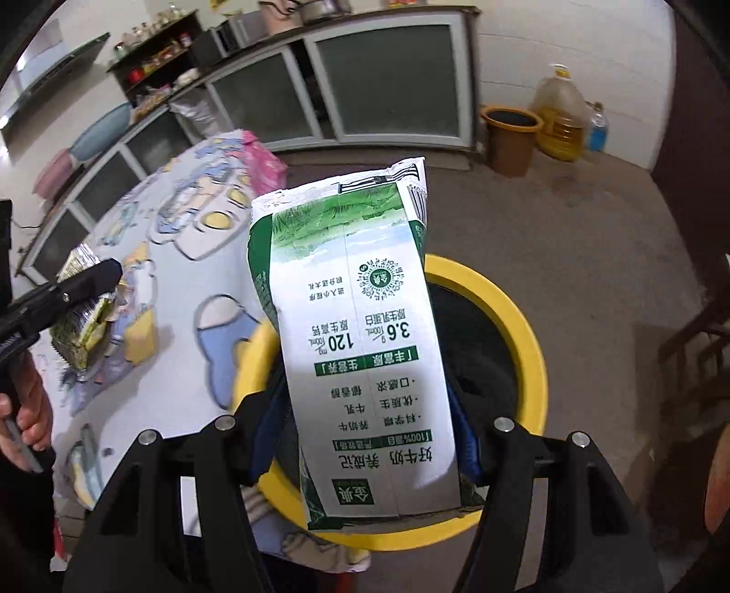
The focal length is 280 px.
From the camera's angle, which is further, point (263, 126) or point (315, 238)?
point (263, 126)

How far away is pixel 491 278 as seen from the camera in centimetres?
80.3

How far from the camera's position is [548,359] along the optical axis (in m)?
0.627

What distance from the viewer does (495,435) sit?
0.066 meters

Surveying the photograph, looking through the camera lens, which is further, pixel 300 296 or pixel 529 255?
pixel 529 255

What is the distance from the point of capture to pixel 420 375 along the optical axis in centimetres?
8.1

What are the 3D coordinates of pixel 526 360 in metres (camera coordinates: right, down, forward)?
(0.130, 0.052, 0.197)

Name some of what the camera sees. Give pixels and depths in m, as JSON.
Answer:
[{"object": "green-and-white milk bag", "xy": [360, 328], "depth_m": 0.087}]

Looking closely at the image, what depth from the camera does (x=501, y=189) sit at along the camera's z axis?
100.2 centimetres

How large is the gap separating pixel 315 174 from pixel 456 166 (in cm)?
70.3

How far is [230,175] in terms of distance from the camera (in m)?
0.437

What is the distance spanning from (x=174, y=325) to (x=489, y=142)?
1242mm

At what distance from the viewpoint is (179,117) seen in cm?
125.6

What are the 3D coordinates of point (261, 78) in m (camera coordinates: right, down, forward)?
(-0.506, -1.058, 0.983)

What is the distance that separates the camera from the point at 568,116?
0.861 m

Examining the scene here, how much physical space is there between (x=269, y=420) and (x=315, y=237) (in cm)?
6.5

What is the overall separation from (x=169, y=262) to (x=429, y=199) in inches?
38.05

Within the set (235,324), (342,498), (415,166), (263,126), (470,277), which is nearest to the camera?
(342,498)
